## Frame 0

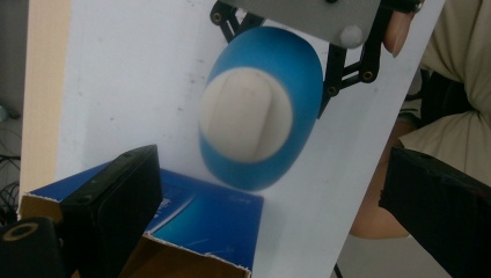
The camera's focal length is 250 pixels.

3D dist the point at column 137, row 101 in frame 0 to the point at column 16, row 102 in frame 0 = 123 centimeters
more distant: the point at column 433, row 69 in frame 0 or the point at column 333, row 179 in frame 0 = the point at column 433, row 69 in frame 0
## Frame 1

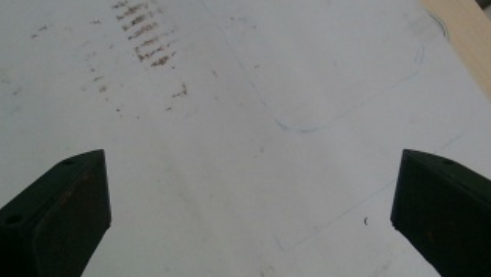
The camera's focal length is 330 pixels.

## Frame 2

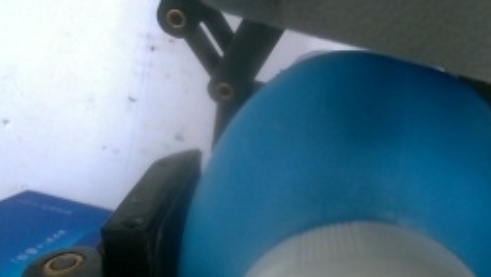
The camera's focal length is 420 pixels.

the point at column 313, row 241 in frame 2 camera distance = 6 centimeters
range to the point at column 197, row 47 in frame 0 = 36 centimeters
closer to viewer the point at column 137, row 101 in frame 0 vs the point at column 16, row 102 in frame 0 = the point at column 137, row 101 in frame 0
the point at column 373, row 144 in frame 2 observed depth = 7 centimeters
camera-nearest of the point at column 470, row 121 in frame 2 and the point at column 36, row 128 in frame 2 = the point at column 470, row 121 in frame 2
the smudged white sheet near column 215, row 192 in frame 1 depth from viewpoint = 27 centimeters
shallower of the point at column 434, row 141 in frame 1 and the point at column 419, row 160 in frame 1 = the point at column 419, row 160 in frame 1
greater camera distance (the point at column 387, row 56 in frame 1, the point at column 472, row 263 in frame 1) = the point at column 387, row 56 in frame 1
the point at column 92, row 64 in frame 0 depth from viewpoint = 39 centimeters
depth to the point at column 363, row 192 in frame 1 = 29 centimeters
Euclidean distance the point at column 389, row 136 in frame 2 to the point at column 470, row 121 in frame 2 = 2 centimeters
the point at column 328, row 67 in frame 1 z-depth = 32 centimeters
